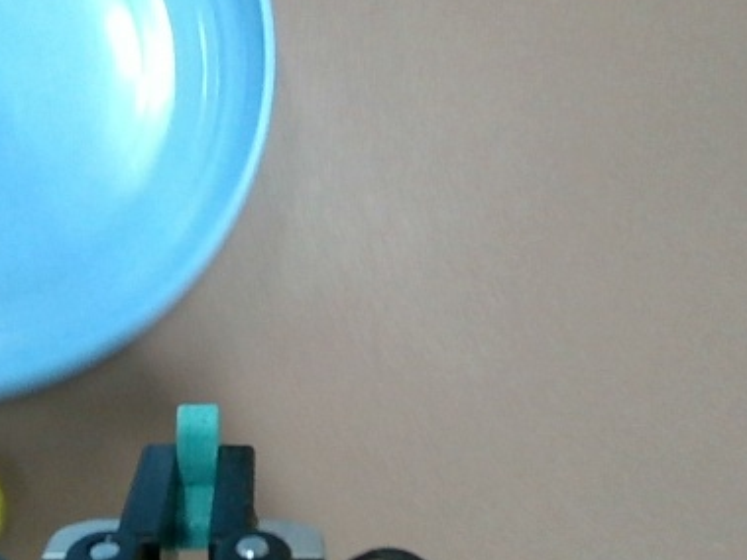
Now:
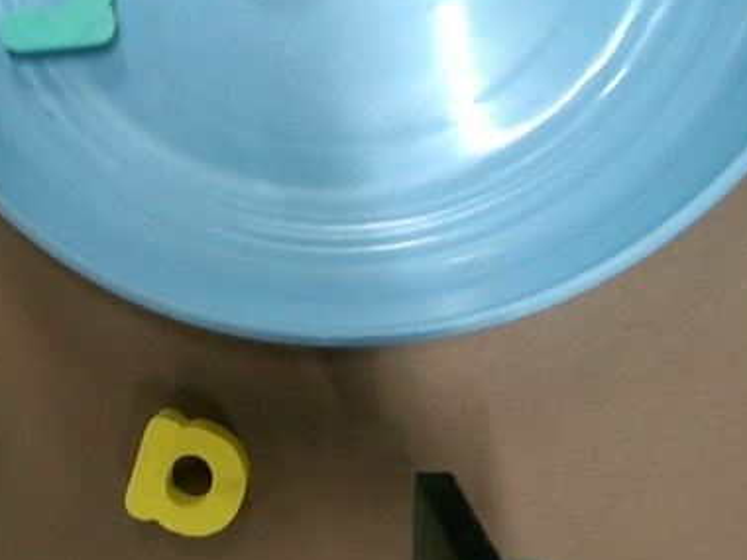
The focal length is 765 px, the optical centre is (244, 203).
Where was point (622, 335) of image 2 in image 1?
[224, 323]
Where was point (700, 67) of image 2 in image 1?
[212, 145]
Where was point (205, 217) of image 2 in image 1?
out of view
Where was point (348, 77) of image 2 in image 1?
out of view
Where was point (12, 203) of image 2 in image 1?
out of view
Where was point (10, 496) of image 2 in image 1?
out of view
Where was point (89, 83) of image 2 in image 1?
out of view
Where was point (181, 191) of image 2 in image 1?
out of view
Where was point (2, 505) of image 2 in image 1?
out of view
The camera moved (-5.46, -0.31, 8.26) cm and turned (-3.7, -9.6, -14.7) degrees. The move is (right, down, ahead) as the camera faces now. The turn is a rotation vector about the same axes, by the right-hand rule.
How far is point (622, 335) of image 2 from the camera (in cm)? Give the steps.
In image 1: (224, 323)
Lens distortion: small
With the camera's turn undone = (224, 323) rotated by (3.7, 9.6, 14.7) degrees = (328, 281)
Disparity in x = 328 − 622 = -294 px
Pixels from centre = 328 − 244 = 84 px
Depth = (focal length × move right − pixels from centre × move ahead) ÷ disparity = (765 × (-5.46) − 84 × 8.26) ÷ (-294) = (-4176.9 − 693.84) ÷ (-294) = -4870.74 ÷ (-294) = 16.6 cm
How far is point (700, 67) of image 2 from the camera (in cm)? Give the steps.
In image 1: (212, 145)
Lens distortion: small
With the camera's turn undone = (212, 145) rotated by (3.7, 9.6, 14.7) degrees = (362, 105)
Disparity in x = 362 − 700 = -338 px
Pixels from centre = 362 − 244 = 118 px
Depth = (focal length × move right − pixels from centre × move ahead) ÷ disparity = (765 × (-5.46) − 118 × 8.26) ÷ (-338) = (-4176.9 − 974.68) ÷ (-338) = -5151.58 ÷ (-338) = 15.2 cm
